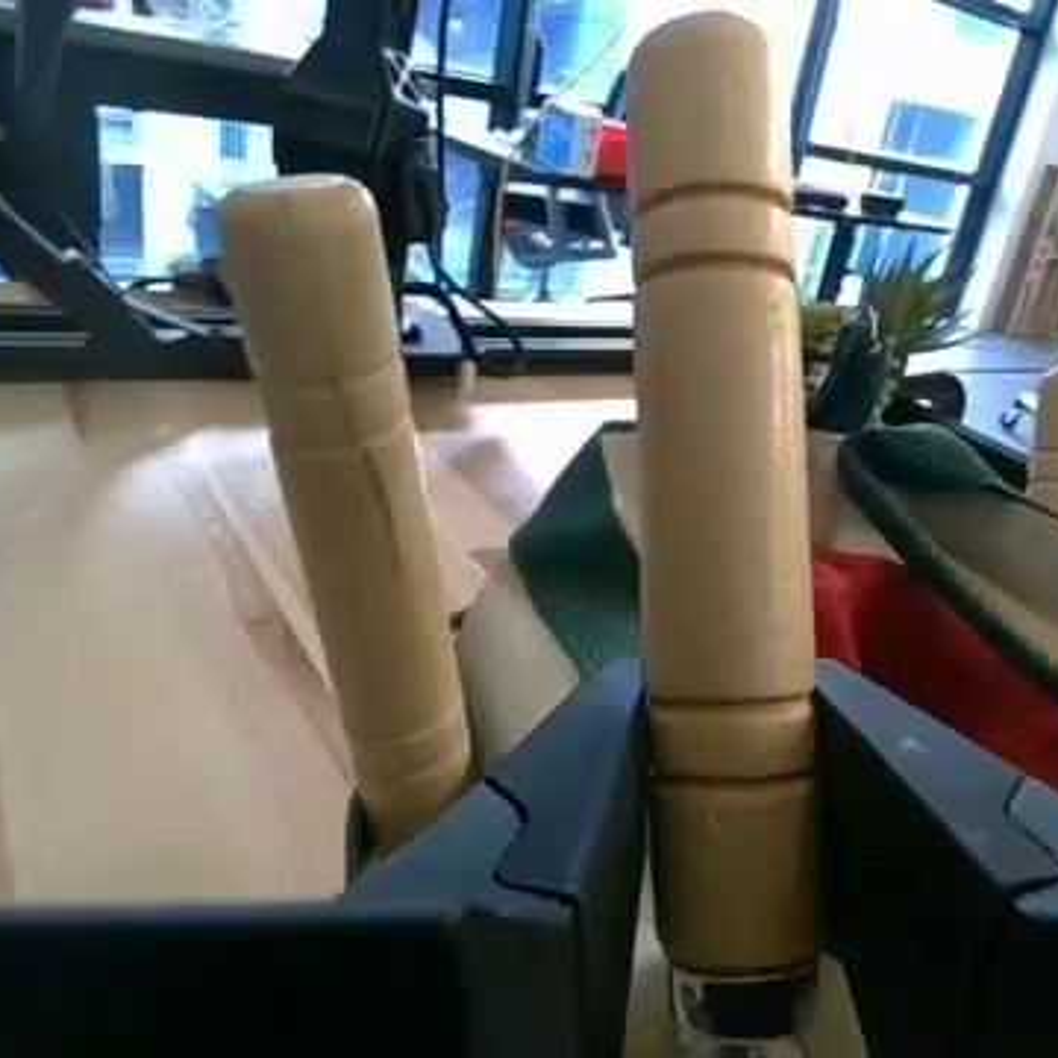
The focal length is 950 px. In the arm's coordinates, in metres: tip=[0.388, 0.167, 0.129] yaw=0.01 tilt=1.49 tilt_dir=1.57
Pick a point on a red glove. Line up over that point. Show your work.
Red glove: pixel (950, 662)
Spot straight below the gripper: (737, 689)
Error right in the image ≈ 0.055 m
Error up in the image ≈ 0.068 m
Image right, in the arm's axes = (cos(yaw), sin(yaw)) = (cos(0.01), sin(0.01)) = (1.000, 0.010)
Image up, in the arm's axes = (-sin(yaw), cos(yaw)) = (-0.010, 1.000)
Move = error right · image right + error up · image up = 0.055 · (1.000, 0.010) + 0.068 · (-0.010, 1.000) = (0.054, 0.069) m
Target = tip + move = (0.388, 0.167) + (0.054, 0.069) = (0.442, 0.236) m
Distance to move = √(0.054² + 0.069²) = 0.088 m
Lined up before moving (within 0.02 m)? 0.088 ≥ 0.02, so no
